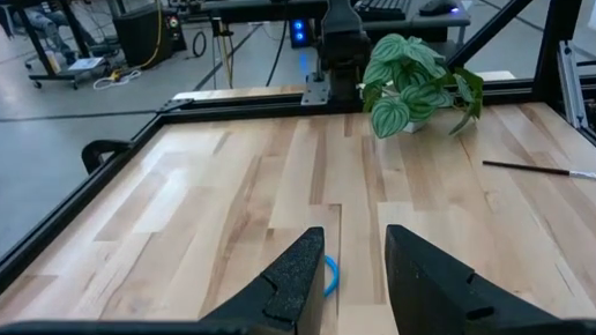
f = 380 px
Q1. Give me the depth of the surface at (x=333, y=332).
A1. 12.5 inches

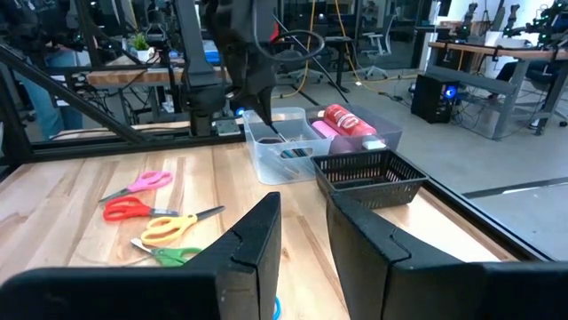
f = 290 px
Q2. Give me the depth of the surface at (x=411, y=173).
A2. 18.5 inches

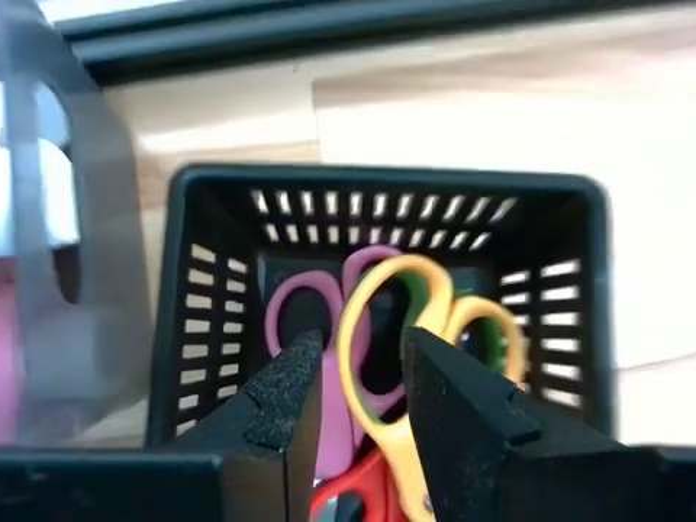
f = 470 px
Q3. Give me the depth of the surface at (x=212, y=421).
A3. 2.5 inches

